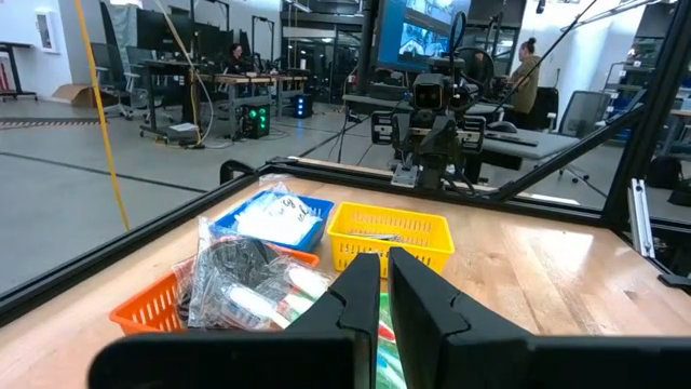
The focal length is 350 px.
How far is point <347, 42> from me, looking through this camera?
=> 5.1 m
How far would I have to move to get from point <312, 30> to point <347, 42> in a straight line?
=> 0.5 m
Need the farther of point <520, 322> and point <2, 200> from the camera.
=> point <2, 200>
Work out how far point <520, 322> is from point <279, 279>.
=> 0.3 m
